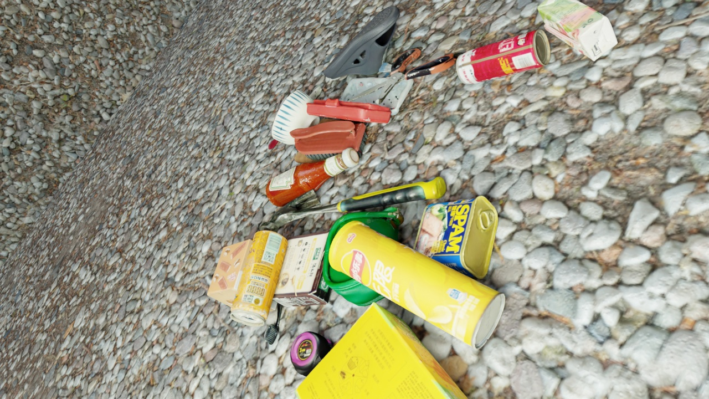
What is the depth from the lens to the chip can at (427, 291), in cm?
61.4
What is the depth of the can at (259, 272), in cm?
81.1
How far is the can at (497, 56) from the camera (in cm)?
78.5
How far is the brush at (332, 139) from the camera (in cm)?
95.3
